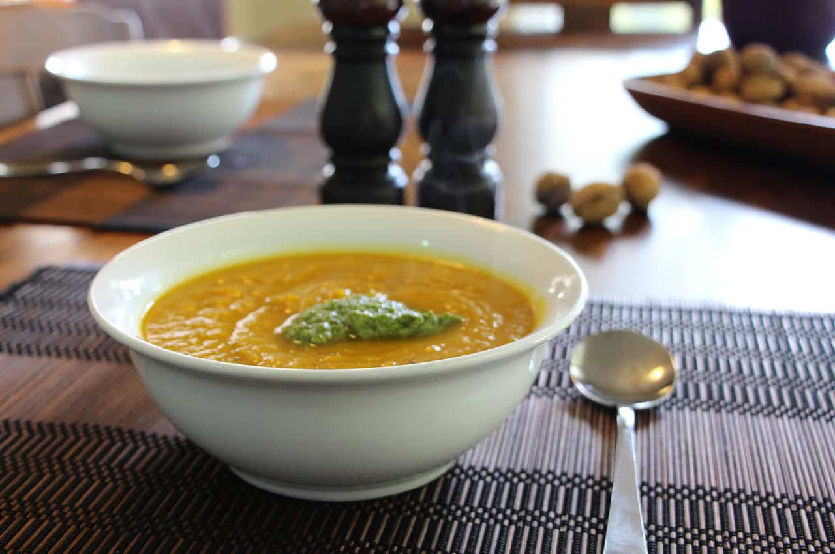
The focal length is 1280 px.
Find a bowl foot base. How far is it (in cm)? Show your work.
Location: (346, 490)
Edge pixels: (236, 475), (453, 463)
Size in pixels = √((453 - 236)² + (475 - 463)²) = 217 px
Actual size ≈ 7.7 cm
Distance from the camera = focal length × actual size / size in pixels = 1280 × 7.7 / 217 = 45.4 cm
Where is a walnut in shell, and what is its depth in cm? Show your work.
Location: (596, 202)
Edge pixels: (572, 208), (622, 194)
Size in pixels = √((622 - 572)² + (208 - 194)²) = 52 px
Actual size ≈ 2.9 cm
Distance from the camera = focal length × actual size / size in pixels = 1280 × 2.9 / 52 = 71.4 cm
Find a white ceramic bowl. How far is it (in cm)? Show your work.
Location: (336, 402)
Edge pixels: (112, 335), (543, 352)
Size in pixels = √((543 - 112)² + (352 - 335)²) = 431 px
Actual size ≈ 14.8 cm
Distance from the camera = focal length × actual size / size in pixels = 1280 × 14.8 / 431 = 44.0 cm
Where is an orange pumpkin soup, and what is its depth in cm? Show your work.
Location: (323, 279)
Edge pixels: (146, 315), (530, 306)
Size in pixels = √((530 - 146)² + (315 - 306)²) = 384 px
Actual size ≈ 15.4 cm
Distance from the camera = focal length × actual size / size in pixels = 1280 × 15.4 / 384 = 51.3 cm
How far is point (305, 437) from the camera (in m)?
0.42
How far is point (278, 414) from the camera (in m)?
0.42
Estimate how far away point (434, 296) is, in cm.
51.7
